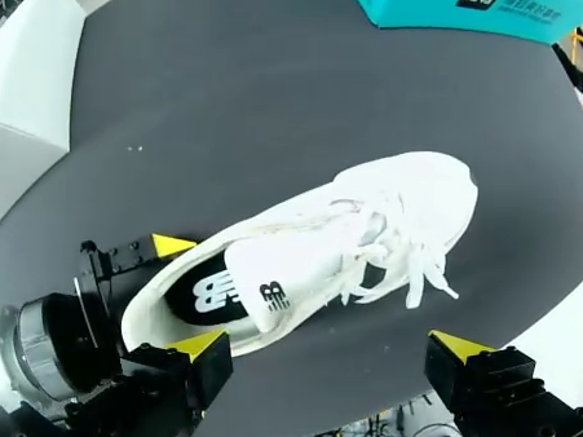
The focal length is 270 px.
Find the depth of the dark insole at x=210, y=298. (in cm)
20.2
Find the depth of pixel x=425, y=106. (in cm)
24.8
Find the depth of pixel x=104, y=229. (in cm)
25.0
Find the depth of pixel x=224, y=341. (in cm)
10.6
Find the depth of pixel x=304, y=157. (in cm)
24.7
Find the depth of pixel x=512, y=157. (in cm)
24.1
